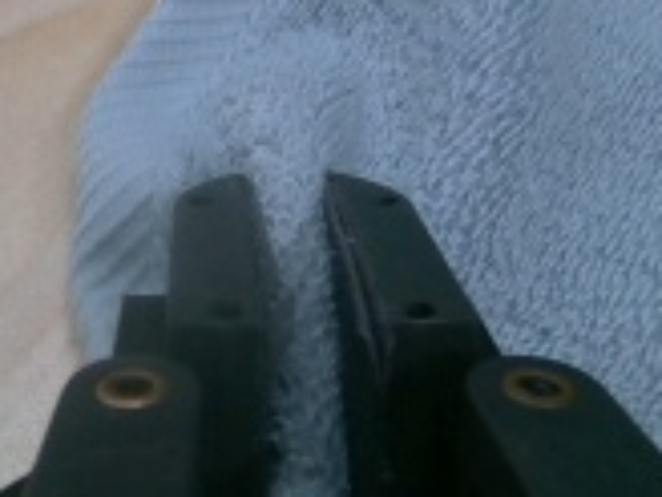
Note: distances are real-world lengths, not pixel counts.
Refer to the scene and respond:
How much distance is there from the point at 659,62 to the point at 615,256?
0.055 m

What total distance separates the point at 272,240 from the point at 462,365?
3.1cm

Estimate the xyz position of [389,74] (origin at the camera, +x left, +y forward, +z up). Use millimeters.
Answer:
(-9, 138, 27)

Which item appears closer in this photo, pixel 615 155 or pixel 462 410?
pixel 462 410

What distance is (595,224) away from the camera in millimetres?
130

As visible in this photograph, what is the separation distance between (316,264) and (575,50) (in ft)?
0.264

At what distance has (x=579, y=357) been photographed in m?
0.112

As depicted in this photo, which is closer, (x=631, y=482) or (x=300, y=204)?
(x=631, y=482)

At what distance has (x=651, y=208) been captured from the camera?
13.5cm

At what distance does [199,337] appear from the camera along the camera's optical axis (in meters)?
0.078

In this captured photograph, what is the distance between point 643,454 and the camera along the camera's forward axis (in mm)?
66

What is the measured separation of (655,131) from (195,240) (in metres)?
0.089

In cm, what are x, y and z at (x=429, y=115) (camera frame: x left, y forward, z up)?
(-1.4, 13.3, 2.0)

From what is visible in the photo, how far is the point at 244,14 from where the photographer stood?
137 mm

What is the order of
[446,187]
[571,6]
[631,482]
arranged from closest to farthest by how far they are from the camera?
[631,482] → [446,187] → [571,6]

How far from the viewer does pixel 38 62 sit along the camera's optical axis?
0.137 meters

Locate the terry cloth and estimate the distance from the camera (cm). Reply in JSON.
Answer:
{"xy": [643, 74], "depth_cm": 16.0}

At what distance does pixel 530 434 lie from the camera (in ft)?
0.222
